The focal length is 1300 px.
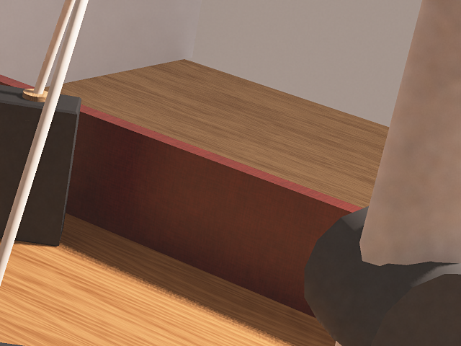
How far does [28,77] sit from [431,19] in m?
4.172

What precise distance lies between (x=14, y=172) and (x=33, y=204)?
0.037m

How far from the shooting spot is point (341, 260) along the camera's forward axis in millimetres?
850

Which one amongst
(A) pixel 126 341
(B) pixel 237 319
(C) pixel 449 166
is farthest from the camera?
(B) pixel 237 319

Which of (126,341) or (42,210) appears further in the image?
(42,210)

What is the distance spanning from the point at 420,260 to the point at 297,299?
42.4 centimetres

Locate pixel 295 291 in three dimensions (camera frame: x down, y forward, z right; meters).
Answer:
(0.112, 1.224, 0.061)

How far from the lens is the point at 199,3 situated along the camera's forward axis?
18.626 feet

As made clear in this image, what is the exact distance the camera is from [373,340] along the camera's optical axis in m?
0.793

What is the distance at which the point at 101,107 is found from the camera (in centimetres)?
483.8

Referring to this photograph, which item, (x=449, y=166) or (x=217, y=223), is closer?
(x=449, y=166)

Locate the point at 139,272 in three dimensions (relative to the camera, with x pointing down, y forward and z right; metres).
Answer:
(0.095, 1.247, -0.087)

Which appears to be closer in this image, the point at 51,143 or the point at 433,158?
the point at 433,158

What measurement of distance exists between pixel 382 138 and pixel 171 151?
3.874 m

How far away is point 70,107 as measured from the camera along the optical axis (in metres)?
1.233

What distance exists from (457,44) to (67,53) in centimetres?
36.0

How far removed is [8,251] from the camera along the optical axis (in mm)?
976

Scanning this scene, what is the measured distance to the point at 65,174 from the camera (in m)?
1.243

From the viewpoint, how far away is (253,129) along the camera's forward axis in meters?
4.906

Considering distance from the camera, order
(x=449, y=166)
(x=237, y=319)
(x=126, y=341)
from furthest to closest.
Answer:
(x=237, y=319) → (x=126, y=341) → (x=449, y=166)

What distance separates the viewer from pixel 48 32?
4.866 m

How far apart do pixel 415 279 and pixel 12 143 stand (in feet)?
1.800

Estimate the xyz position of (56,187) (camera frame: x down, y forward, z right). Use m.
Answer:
(0.013, 1.247, -0.167)
